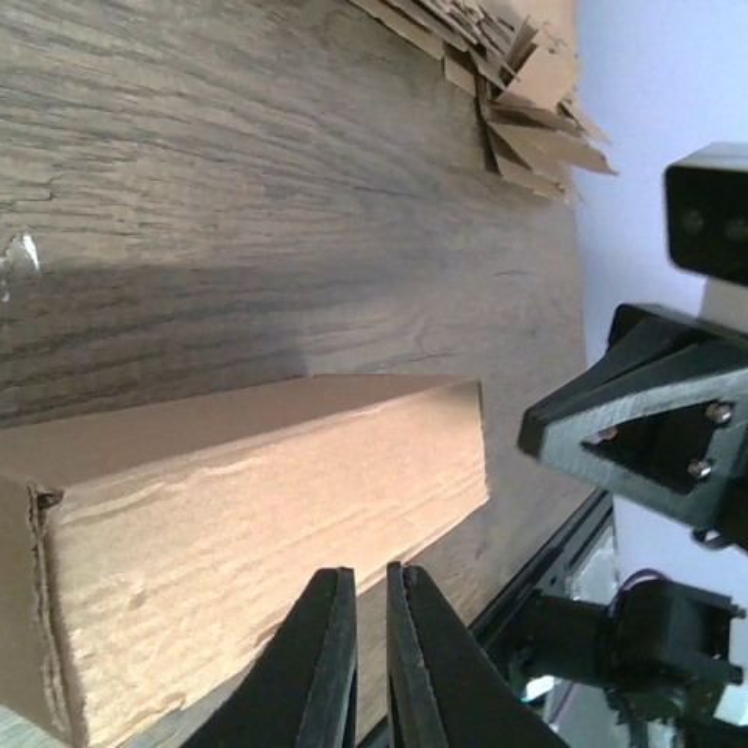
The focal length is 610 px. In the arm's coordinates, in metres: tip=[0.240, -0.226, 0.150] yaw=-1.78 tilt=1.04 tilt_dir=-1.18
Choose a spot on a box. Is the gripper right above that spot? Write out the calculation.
Box: pixel (92, 568)
Going straight down, the gripper lands at: (166, 561)
Error right in the picture ≈ -0.016 m
Error up in the picture ≈ 0.002 m
Picture right, in the arm's axes = (cos(yaw), sin(yaw)) = (cos(-1.78), sin(-1.78)) = (-0.208, -0.978)
Picture up, in the arm's axes = (-sin(yaw), cos(yaw)) = (0.978, -0.208)
Move = error right × picture right + error up × picture up = -0.016 × (-0.208, -0.978) + 0.002 × (0.978, -0.208) = (0.005, 0.015) m
New position = tip + move = (0.240, -0.226) + (0.005, 0.015) = (0.245, -0.211) m
Length of the move = √(0.005² + 0.015²) = 0.016 m
Lined up (within 0.02 m)? 0.016 < 0.02, so yes
